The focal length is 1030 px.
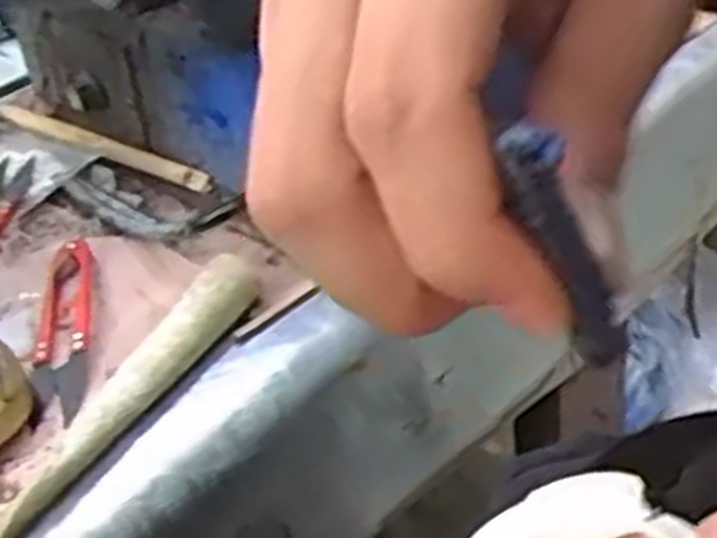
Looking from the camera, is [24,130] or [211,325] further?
[24,130]

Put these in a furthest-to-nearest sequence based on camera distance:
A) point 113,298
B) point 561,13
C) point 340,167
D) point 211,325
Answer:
point 113,298 → point 211,325 → point 561,13 → point 340,167

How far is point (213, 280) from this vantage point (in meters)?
0.412

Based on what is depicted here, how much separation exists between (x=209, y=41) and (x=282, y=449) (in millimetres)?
183

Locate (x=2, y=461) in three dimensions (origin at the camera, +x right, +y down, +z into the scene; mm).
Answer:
(-124, 67, 366)

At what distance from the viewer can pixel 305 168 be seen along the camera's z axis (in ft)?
0.516

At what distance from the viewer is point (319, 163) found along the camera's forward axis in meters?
0.158

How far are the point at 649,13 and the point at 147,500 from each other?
25.4 centimetres

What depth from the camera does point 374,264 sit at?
16.1 cm

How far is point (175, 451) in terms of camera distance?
1.239 feet

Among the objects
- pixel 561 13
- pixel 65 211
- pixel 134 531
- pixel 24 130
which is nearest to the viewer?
pixel 561 13

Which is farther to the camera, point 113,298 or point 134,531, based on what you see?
point 113,298

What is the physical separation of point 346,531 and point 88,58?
27.9cm

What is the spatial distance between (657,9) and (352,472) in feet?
0.944

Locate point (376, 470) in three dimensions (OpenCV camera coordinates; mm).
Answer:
(8, 86, 439)

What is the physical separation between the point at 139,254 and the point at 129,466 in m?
0.121

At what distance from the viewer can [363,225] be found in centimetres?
16.0

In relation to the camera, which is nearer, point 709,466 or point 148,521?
point 709,466

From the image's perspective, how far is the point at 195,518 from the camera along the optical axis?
1.223 feet

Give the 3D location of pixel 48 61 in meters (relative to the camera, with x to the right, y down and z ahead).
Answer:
(-0.169, -0.113, 0.567)

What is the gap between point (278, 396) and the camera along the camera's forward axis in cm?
39.6

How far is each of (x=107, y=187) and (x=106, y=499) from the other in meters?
0.205

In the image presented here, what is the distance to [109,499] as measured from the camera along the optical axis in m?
0.361
